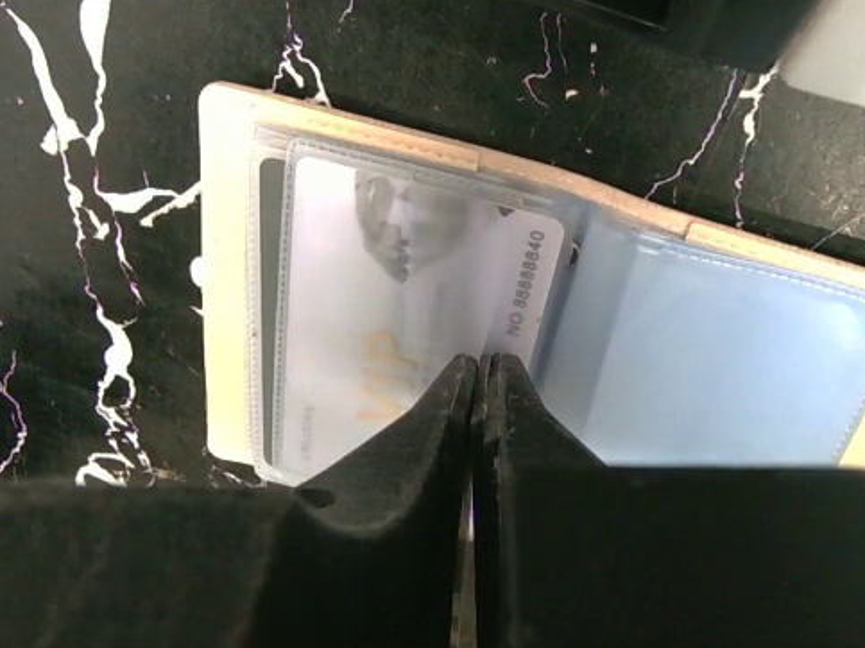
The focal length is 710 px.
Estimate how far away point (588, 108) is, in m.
0.132
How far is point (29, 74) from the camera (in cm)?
15.7
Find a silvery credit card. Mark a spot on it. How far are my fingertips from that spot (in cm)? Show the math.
Where the fingertips would meet: pixel (478, 367), depth ~ 14.9 cm
Silvery credit card: pixel (411, 272), depth ~ 14.6 cm
Ahead = object depth - fingertip depth = 14.6 - 14.9 = -0.3 cm
Right of the fingertips ~ -1.4 cm
Down from the fingertips ~ -2.0 cm
Distance = sqrt(ahead**2 + right**2 + down**2) = sqrt((-0.3)**2 + (-1.4)**2 + (-2.0)**2) = 2.5 cm
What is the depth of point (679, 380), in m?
0.144
